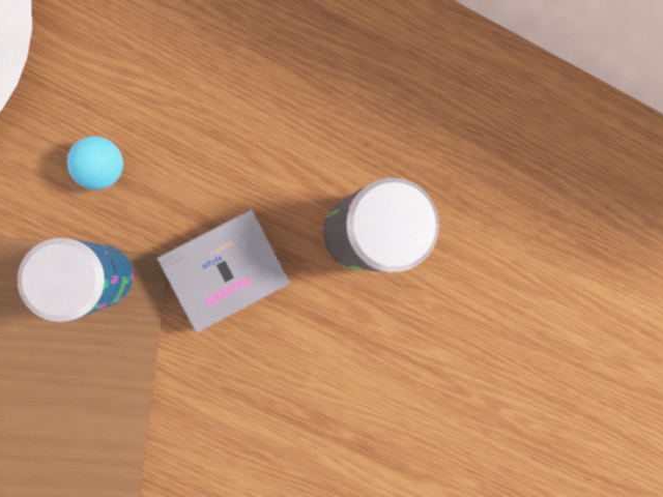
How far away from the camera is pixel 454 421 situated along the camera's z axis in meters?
0.575

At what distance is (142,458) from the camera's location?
529 mm

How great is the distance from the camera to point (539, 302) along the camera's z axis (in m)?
0.590

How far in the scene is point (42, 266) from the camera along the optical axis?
393mm

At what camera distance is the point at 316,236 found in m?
0.559

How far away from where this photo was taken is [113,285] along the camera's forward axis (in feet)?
1.439

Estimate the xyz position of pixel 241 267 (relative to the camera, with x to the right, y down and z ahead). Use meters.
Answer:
(-0.073, 0.016, 0.517)

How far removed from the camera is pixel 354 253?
0.448 m

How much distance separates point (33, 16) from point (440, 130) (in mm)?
363

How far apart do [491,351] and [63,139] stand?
0.416 m

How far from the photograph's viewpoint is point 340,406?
0.559 metres

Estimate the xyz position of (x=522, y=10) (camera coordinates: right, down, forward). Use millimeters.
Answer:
(163, -203, 554)

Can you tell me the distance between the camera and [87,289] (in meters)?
0.397

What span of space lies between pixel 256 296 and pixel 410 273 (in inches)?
5.62

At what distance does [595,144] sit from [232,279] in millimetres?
356

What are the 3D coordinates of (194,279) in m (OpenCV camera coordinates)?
(-0.111, 0.025, 0.511)
